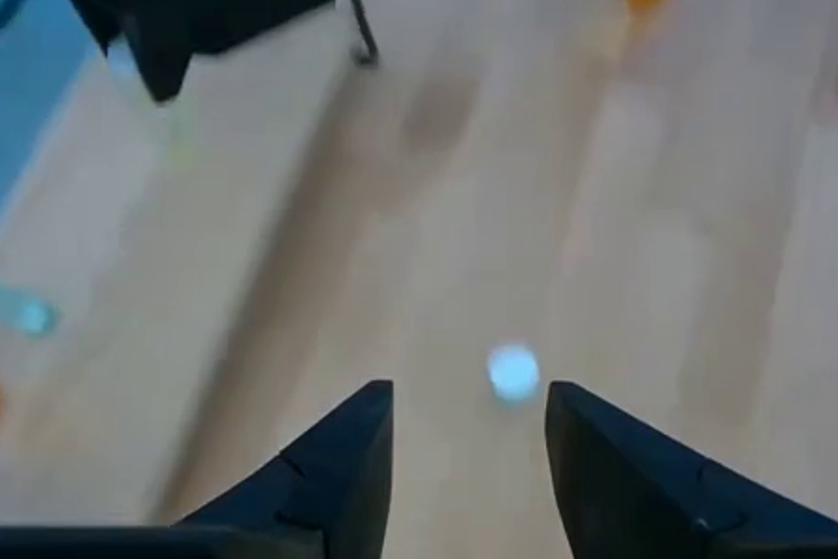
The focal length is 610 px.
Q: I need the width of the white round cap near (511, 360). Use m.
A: about 0.027 m
